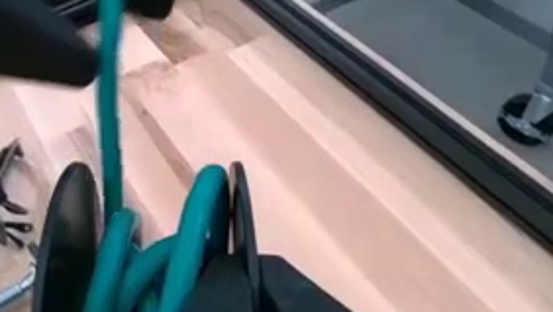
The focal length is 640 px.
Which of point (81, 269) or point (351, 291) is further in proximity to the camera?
point (351, 291)

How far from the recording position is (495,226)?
1.329ft

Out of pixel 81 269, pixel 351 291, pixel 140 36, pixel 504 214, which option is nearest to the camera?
pixel 81 269

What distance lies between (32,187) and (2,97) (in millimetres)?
129

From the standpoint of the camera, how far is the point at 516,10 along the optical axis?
1947mm

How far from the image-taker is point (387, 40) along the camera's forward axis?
1.902m

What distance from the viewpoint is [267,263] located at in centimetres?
10.0

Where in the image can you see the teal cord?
(151, 277)

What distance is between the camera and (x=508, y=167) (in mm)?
422

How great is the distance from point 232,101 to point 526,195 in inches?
8.83

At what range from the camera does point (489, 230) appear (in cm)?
40.3

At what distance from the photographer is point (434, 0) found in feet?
6.657

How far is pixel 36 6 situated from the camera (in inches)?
5.01

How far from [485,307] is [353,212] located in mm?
97

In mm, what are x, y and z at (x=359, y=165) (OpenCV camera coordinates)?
(55, 7, 449)

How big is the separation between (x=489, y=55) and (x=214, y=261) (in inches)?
71.87

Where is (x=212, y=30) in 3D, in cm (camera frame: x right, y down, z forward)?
(-6.0, -11.5, 58.5)

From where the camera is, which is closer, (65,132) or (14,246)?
(14,246)
